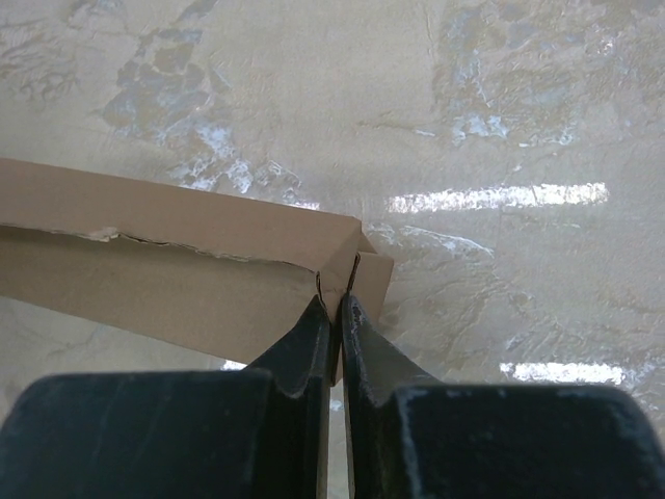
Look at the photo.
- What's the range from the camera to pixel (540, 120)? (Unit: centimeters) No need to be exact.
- 22 cm
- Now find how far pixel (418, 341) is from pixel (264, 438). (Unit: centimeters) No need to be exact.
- 21 cm
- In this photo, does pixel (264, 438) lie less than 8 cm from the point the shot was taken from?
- yes
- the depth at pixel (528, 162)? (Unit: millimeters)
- 218 mm
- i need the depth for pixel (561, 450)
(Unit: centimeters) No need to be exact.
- 3 cm
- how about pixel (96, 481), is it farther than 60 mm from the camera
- no
